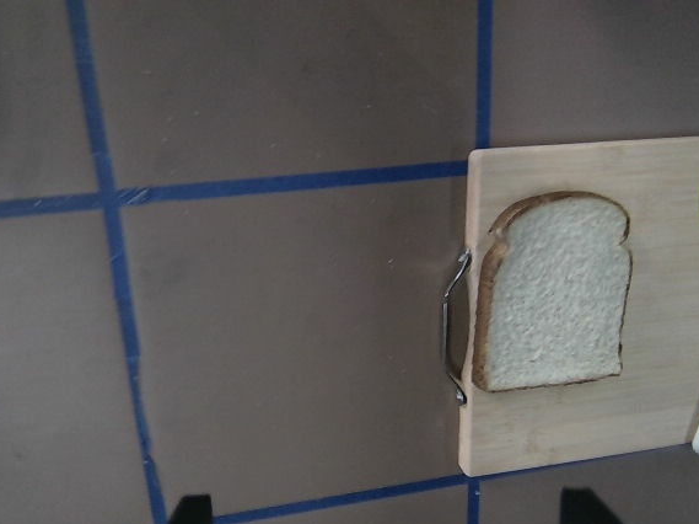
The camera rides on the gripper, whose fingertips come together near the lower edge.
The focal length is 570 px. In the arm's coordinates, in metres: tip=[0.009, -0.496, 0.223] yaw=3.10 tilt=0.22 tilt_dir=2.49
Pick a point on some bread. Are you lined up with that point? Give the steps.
Bread: pixel (554, 273)
Going straight down, the gripper lands at: (294, 303)
Offset right in the picture ≈ 0.172 m
Offset up in the picture ≈ 0.014 m
Picture right, in the arm's axes = (cos(yaw), sin(yaw)) = (cos(3.10), sin(3.10)) = (-0.999, 0.042)
Picture up, in the arm's axes = (-sin(yaw), cos(yaw)) = (-0.042, -0.999)
Move = offset right * picture right + offset up * picture up = 0.172 * (-0.999, 0.042) + 0.014 * (-0.042, -0.999) = (-0.172, -0.007) m
Target = tip + move = (0.009, -0.496) + (-0.172, -0.007) = (-0.163, -0.503) m
Distance to move = sqrt((-0.172)^2 + (-0.007)^2) = 0.172 m
Lined up (within 0.02 m)? 0.172 >= 0.02, so no
